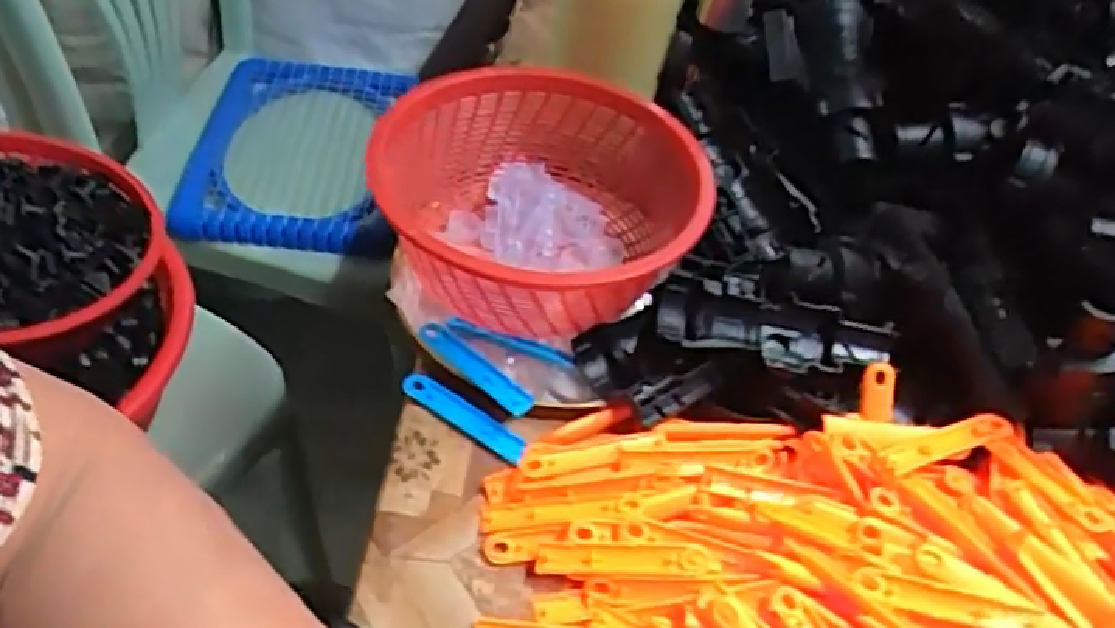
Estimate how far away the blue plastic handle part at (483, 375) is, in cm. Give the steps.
Edge pixels: (422, 327), (529, 411)
Real size ≈ 7.0 cm
Size in pixels = sqrt((529 - 422)^2 + (411 - 327)^2) = 136 px
Focal length ≈ 870 px
Distance = focal length * real size / size in pixels = 870 * 7.0 / 136 = 44.8 cm
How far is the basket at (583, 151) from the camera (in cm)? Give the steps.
Edge pixels: (370, 194), (717, 194)
Real size ≈ 19.4 cm
Size in pixels = 717 - 370 = 347 px
Distance = focal length * real size / size in pixels = 870 * 19.4 / 347 = 48.6 cm
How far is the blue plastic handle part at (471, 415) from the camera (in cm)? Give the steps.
Edge pixels: (404, 378), (522, 455)
Real size ≈ 7.2 cm
Size in pixels = sqrt((522 - 404)^2 + (455 - 378)^2) = 141 px
Distance = focal length * real size / size in pixels = 870 * 7.2 / 141 = 44.4 cm
